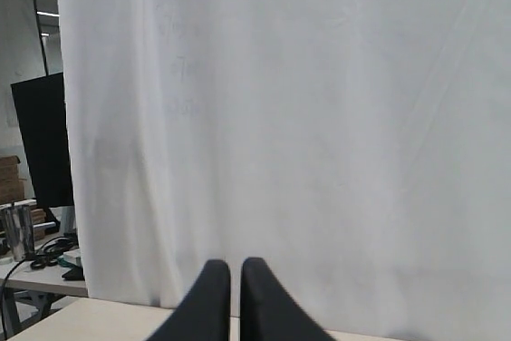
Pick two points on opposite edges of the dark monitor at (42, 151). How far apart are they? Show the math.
True size: about 39.0 cm
Endpoints: (36, 78), (48, 206)
Apparent size = sqrt((48 - 36)^2 + (206 - 78)^2) = 129 px
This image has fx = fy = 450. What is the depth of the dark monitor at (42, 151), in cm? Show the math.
Distance = focal length * true size / apparent size = 450 * 39.0 / 129 = 136.0 cm
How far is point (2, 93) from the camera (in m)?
4.389
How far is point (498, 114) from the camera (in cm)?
59.8
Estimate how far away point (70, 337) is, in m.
0.849
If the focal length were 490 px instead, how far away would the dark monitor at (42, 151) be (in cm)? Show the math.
Distance = focal length * true size / apparent size = 490 * 39.0 / 129 = 148.1 cm
